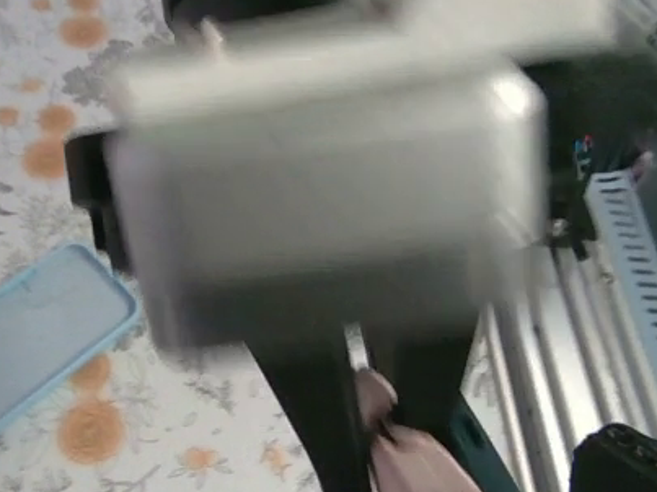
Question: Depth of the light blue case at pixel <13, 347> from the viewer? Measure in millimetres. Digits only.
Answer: 427

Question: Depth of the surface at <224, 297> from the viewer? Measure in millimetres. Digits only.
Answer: 69

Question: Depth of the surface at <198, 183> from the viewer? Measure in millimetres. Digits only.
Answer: 65

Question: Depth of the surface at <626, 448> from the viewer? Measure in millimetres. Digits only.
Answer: 90

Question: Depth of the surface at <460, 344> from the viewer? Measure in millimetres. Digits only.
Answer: 135

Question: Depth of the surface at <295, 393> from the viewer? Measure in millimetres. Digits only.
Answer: 132

